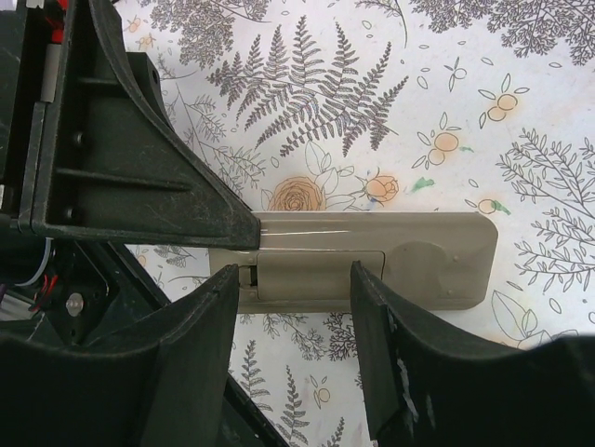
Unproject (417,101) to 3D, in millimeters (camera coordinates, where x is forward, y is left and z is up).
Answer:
(217, -72, 75)

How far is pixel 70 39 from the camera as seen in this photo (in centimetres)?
13.6

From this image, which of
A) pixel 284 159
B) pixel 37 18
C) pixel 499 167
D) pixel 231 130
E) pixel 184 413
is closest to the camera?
pixel 184 413

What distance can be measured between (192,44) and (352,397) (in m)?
0.294

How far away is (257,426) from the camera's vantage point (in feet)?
0.755

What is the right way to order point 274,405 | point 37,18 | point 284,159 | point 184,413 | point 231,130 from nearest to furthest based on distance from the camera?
point 184,413
point 37,18
point 274,405
point 284,159
point 231,130

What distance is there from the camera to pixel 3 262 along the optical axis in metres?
0.288

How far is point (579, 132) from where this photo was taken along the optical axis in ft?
0.591

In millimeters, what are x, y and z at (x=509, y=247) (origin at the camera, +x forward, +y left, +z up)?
(185, -108, -10)

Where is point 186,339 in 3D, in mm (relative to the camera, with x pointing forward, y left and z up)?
(79, 24, -24)

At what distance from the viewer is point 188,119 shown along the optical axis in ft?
0.959

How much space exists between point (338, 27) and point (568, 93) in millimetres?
144

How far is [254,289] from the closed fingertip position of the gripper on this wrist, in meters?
0.024

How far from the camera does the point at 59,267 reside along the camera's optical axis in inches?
12.62

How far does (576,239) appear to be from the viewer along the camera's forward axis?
174 millimetres

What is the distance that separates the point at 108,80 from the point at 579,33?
0.751ft

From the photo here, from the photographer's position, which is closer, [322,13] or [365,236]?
[365,236]

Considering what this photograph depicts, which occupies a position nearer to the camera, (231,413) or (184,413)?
(184,413)

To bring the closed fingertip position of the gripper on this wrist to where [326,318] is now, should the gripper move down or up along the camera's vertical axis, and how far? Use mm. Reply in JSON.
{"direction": "down", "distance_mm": 35}

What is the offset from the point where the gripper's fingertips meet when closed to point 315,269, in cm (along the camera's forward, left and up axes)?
(1.1, -0.9, 0.1)

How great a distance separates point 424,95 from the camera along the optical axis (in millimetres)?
216

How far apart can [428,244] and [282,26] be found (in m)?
0.201

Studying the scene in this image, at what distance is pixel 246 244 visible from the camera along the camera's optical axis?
15.3 centimetres

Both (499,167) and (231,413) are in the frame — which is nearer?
(499,167)

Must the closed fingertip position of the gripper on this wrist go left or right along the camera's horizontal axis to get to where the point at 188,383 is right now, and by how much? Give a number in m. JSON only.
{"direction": "left", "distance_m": 0.023}

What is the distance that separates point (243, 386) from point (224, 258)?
0.116m

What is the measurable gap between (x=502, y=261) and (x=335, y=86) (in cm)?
14.8
